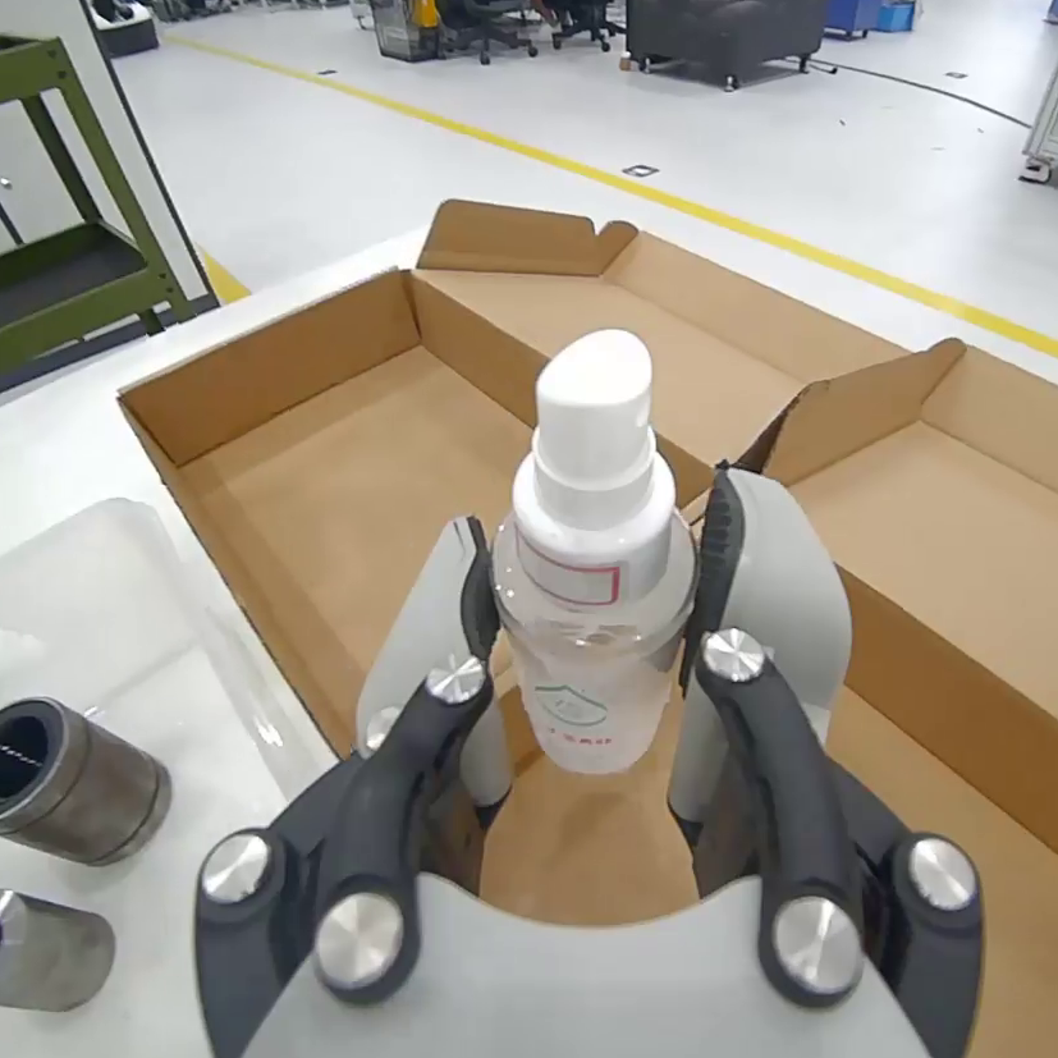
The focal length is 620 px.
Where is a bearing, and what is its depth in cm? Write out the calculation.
Location: (58, 779)
Endpoints: (36, 848), (84, 716)
Span in the image = sqrt((84 - 36)**2 + (848 - 716)**2) = 140 px
Real span ~ 5.4 cm
Depth = focal length * real span / span in the image = 620 * 5.4 / 140 = 23.9 cm
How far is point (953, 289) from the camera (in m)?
1.710
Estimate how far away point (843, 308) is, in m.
1.648
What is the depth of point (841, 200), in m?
2.135
